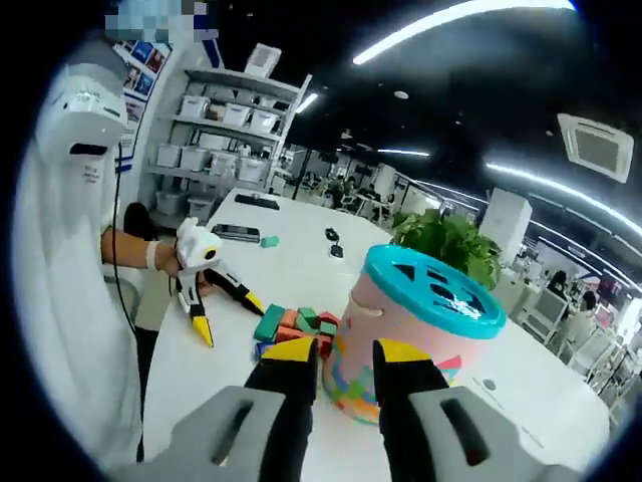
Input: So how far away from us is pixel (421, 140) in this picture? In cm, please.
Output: 395.9
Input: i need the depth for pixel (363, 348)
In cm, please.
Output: 20.0
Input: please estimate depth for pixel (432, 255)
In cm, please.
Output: 49.9
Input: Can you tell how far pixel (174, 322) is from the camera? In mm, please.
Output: 247
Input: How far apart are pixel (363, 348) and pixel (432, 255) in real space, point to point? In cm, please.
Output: 37.7
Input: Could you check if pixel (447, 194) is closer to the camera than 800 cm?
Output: Yes
